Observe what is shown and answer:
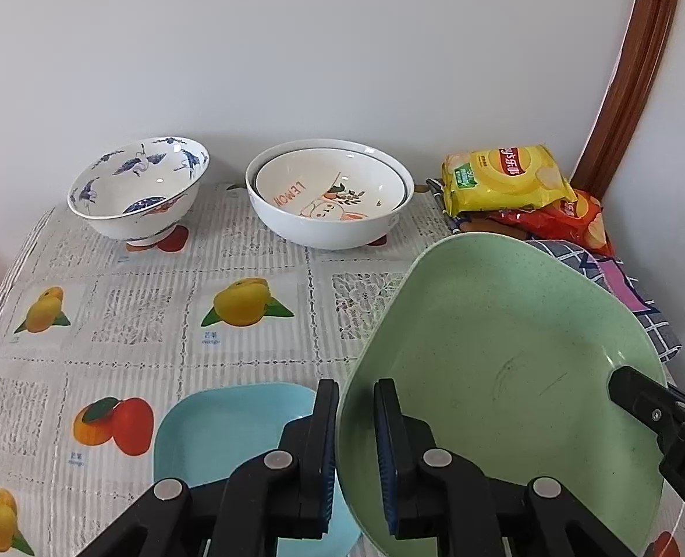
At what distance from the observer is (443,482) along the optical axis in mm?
65

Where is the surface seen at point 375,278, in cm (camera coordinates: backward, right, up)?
(-38.4, 3.5, 0.0)

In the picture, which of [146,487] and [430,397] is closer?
[430,397]

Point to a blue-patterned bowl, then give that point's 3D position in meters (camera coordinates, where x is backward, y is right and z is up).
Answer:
[139,192], at (-0.427, -0.278, 0.122)

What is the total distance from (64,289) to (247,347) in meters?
0.248

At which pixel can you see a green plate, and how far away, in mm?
[506, 378], 142 mm

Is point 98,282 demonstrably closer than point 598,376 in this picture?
No

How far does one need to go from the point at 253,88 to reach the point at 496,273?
41.6 cm

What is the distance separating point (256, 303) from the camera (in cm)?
34.2

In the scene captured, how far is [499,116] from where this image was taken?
1.661 feet

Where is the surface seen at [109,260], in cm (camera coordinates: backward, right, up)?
(-36.8, -28.3, 2.6)

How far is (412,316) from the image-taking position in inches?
5.59

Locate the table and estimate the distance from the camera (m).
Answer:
[139,302], 0.332 m

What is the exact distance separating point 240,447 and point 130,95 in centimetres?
45.8

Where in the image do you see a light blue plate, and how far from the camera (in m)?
(227, 442), 0.241 m

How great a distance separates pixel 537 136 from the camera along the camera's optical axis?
53.9 centimetres

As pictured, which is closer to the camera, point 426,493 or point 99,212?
point 426,493

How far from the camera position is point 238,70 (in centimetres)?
40.1

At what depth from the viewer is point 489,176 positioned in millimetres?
444

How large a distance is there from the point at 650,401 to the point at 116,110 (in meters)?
0.607

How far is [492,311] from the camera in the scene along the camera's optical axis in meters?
0.155
